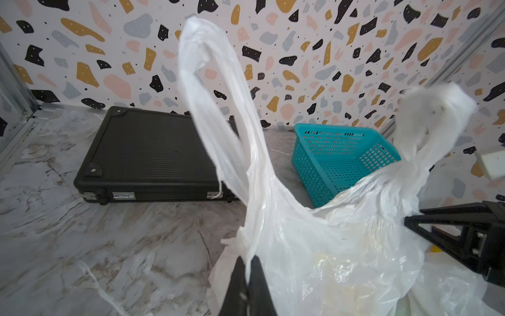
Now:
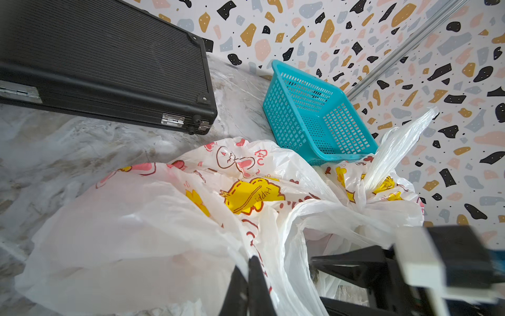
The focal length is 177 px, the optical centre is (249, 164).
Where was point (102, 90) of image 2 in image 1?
[169, 185]
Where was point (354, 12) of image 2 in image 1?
[371, 62]
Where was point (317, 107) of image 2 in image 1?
[352, 146]
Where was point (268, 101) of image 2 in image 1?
[296, 157]
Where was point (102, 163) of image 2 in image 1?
[168, 236]
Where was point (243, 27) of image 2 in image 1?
[268, 100]
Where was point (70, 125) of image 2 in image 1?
[150, 210]
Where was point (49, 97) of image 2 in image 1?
[139, 195]
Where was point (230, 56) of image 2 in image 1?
[259, 122]
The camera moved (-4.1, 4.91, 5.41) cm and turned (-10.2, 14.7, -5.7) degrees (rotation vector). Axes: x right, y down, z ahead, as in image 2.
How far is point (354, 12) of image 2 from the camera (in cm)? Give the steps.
Same point in image 1: (371, 62)
Lens distortion: small, but non-square pixels can throw off triangulation
Estimated depth ~ 50.1 cm
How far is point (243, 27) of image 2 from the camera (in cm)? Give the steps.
Same point in image 1: (268, 100)
Lens distortion: small, but non-square pixels can throw off triangulation
Estimated depth ~ 45.4 cm
